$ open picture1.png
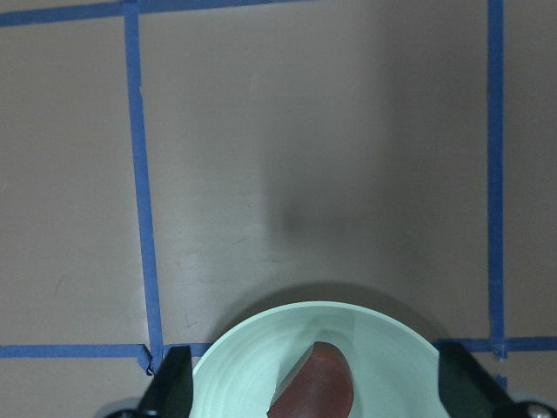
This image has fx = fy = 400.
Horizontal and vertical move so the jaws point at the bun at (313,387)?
right: 5 mm and down: 47 mm
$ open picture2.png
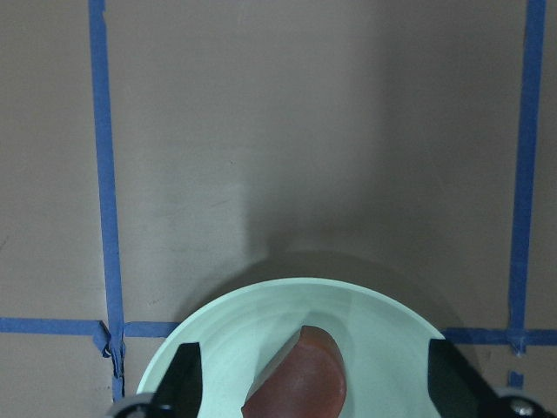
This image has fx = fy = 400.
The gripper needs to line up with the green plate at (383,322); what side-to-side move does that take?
right: 44 mm
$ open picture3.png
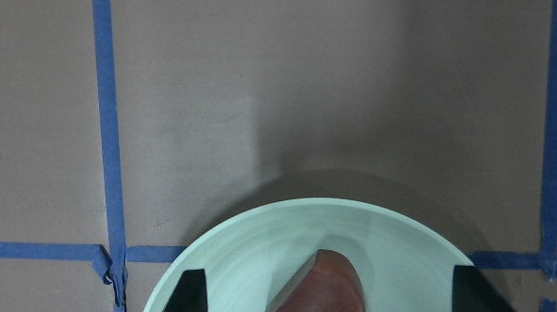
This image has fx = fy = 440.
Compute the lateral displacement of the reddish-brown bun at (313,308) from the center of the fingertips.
left: 3 mm
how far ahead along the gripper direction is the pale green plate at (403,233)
around 61 mm
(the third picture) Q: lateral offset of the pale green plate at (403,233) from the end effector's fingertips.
right: 43 mm
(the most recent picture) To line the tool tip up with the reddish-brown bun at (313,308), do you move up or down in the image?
down
